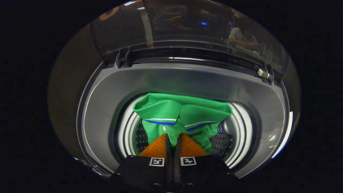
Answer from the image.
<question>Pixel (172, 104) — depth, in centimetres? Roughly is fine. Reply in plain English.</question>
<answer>Relative to the camera, pixel (172, 104) sits at a depth of 12 cm.</answer>
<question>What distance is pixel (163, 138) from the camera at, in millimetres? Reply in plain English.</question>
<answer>The estimated depth of pixel (163, 138) from the camera is 120 mm.</answer>
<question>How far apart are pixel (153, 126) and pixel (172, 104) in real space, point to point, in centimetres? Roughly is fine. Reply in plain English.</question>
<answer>distance from pixel (153, 126) to pixel (172, 104) is roughly 6 cm</answer>
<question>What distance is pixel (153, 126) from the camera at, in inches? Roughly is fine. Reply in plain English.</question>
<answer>The z-distance from the camera to pixel (153, 126) is 6 in.</answer>
